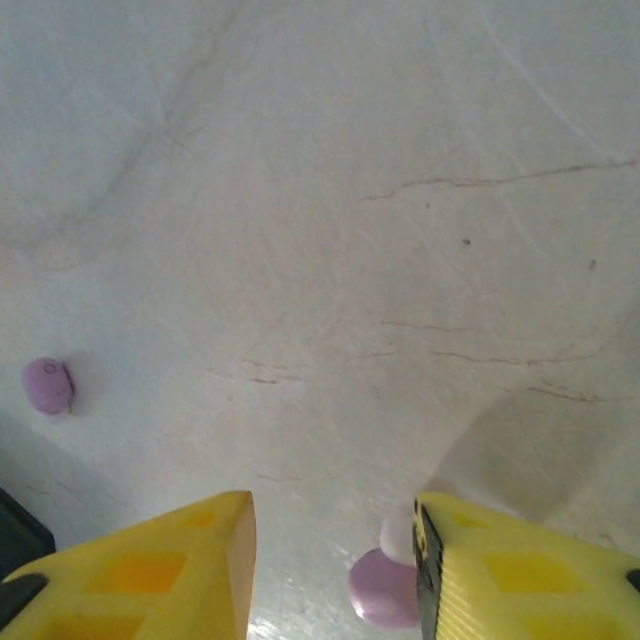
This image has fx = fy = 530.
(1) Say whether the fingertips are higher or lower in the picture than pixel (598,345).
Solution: lower
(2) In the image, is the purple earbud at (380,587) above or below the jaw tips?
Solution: below
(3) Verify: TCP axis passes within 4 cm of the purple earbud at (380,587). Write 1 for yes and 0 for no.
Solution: 1
